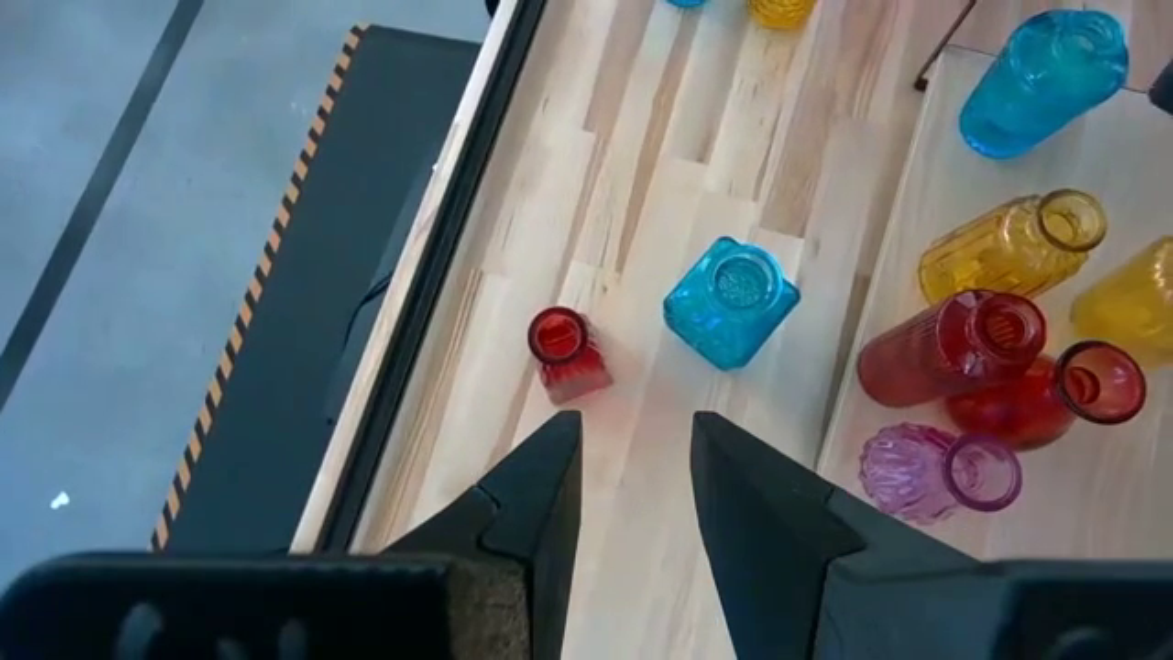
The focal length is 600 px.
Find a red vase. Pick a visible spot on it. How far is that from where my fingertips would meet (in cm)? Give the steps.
Where the fingertips would meet: at (645, 439), depth ~ 11.0 cm
Red vase: at (563, 347), depth ~ 36.5 cm
Forward = object depth - fingertip depth = 36.5 - 11.0 = 25.5 cm
Right of the fingertips ~ -2.6 cm
Down from the fingertips ~ -1.2 cm
Straight-line distance = sqrt(forward**2 + right**2 + down**2) = sqrt(25.5**2 + (-2.6)**2 + (-1.2)**2) = 25.7 cm
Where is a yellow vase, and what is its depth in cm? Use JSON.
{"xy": [1122, 312], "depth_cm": 36.4}
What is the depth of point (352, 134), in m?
1.488
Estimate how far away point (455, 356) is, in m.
0.480
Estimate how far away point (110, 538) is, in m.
1.326
